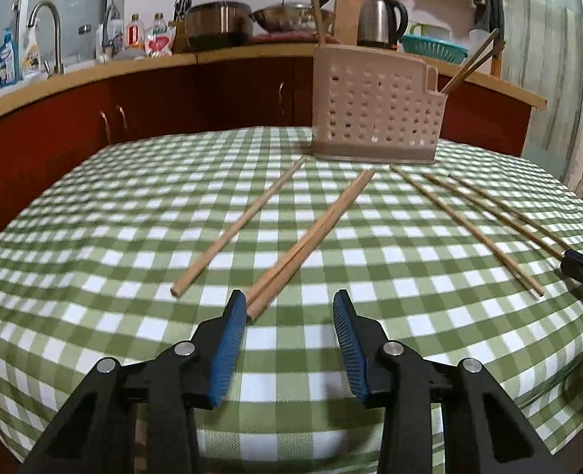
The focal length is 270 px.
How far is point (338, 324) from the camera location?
107mm

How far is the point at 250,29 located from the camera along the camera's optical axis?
2.802ft

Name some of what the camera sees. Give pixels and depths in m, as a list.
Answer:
- beige perforated utensil holder (376, 112): 0.291 m

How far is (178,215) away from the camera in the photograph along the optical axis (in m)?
0.21

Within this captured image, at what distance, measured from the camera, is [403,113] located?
292 millimetres

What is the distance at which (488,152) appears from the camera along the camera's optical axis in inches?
17.38

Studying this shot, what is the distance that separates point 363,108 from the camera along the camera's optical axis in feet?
0.95

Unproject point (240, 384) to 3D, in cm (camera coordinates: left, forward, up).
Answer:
(2.2, 10.3, -6.4)

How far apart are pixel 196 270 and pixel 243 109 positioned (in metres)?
0.78

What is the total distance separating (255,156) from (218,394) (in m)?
0.31

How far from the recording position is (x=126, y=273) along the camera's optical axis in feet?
0.51

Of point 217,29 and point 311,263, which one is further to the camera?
point 217,29

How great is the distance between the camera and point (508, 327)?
119 millimetres

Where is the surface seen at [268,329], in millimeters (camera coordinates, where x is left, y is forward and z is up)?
(11, 131, -47)

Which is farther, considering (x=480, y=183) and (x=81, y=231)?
(x=480, y=183)

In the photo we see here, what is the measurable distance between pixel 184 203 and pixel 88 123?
490 mm

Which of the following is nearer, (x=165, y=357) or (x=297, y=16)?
(x=165, y=357)

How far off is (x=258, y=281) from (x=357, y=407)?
8.7cm
